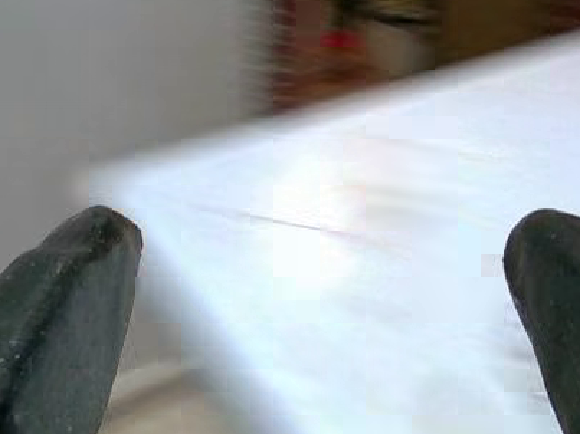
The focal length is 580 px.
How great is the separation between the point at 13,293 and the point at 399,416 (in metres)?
0.174

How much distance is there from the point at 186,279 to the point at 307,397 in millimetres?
81

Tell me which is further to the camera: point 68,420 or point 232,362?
point 232,362

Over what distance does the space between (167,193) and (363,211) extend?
0.345 ft

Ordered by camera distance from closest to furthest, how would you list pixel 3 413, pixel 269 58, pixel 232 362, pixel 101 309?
pixel 3 413 < pixel 101 309 < pixel 232 362 < pixel 269 58

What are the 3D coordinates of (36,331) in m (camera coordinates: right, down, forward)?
(-0.028, 0.013, 0.063)

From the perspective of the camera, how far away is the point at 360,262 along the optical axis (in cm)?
28.0

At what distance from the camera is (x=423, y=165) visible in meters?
0.352

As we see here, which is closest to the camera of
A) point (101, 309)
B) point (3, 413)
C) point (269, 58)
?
point (3, 413)

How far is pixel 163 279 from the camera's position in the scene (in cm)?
26.9

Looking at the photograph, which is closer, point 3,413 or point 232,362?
point 3,413

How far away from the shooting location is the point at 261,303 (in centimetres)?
25.4

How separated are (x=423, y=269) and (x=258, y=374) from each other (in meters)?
0.099

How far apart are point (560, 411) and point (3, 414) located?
7.5cm

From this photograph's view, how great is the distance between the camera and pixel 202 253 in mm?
278

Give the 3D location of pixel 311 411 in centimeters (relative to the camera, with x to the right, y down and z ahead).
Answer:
(0.7, 7.0, 21.3)

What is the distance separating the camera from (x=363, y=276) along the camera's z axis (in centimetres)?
27.2

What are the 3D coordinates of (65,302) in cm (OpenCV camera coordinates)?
(-2.7, 1.0, 6.9)

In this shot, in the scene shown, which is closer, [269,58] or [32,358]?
[32,358]

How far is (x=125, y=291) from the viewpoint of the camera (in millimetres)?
95

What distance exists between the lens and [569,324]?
0.084 m

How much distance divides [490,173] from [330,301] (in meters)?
0.150

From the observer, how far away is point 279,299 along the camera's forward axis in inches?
10.15
